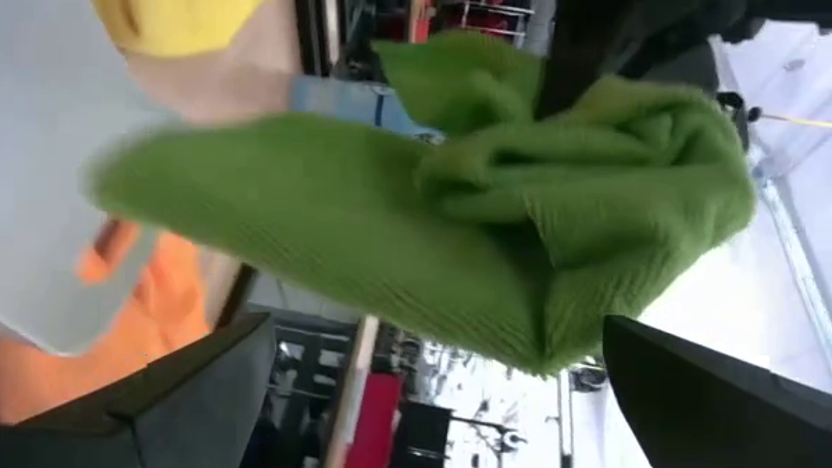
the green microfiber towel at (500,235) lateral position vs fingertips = right: 0.8 in
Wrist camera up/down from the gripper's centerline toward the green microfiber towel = up
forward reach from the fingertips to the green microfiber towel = 1.2 in
